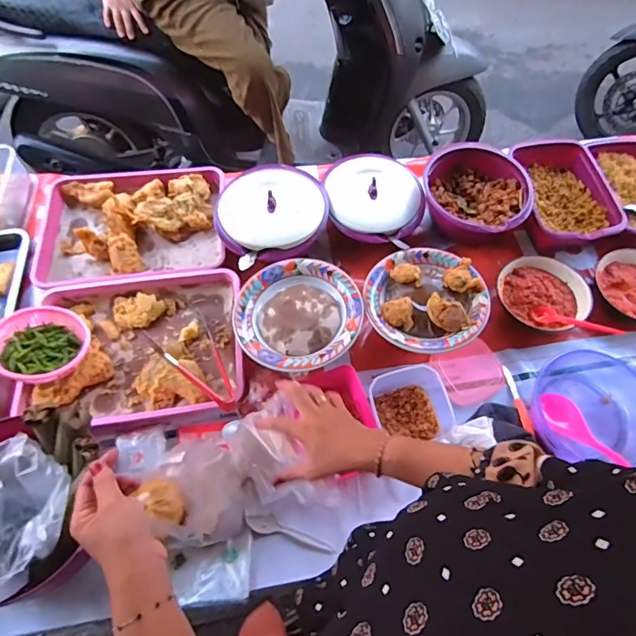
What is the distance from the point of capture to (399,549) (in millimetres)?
304

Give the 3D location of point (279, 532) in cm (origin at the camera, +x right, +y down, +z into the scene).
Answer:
(-5.3, 31.8, 68.0)

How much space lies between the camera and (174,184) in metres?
0.987

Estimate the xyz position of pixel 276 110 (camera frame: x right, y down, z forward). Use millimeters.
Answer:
(-106, -562, 1211)

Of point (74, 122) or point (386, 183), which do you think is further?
point (74, 122)

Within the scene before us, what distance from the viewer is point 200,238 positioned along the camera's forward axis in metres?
0.962

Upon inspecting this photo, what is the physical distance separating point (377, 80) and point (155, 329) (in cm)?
101.4

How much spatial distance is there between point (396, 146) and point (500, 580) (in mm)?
1729

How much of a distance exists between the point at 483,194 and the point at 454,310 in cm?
32.2

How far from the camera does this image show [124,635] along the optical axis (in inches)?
15.91

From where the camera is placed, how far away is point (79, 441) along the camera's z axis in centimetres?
62.3

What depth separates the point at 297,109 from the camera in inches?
68.88

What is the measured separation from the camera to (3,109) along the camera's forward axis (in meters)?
1.514

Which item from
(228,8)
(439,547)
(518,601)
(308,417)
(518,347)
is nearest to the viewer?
(518,601)

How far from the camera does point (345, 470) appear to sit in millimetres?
520

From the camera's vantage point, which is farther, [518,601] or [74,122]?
[74,122]

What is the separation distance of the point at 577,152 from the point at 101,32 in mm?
1246

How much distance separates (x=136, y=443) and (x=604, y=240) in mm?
970

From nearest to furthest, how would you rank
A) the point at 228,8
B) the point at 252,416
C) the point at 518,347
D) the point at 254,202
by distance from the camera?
the point at 252,416
the point at 518,347
the point at 254,202
the point at 228,8

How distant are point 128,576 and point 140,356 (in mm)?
475

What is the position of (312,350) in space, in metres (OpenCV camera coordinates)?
(-0.005, 0.054, 0.763)

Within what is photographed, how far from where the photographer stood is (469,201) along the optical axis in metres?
0.929
